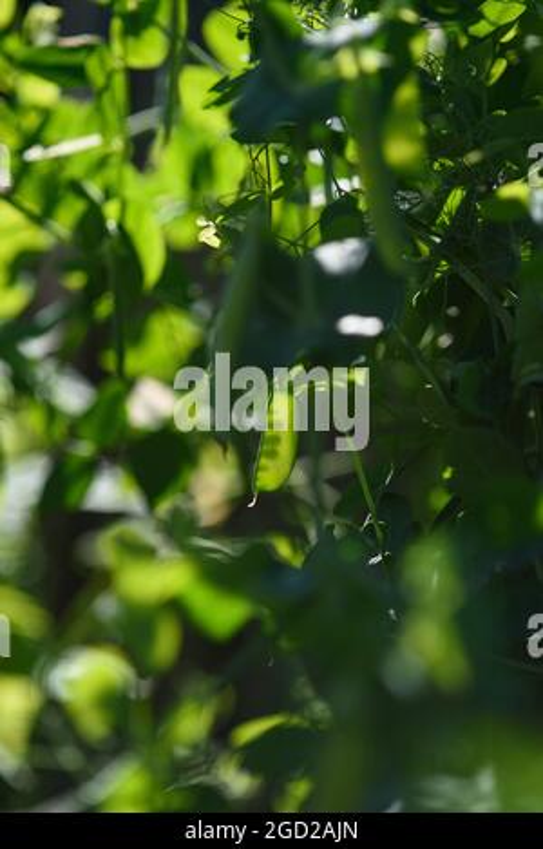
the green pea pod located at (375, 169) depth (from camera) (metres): 0.782
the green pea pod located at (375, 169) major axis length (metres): 0.075
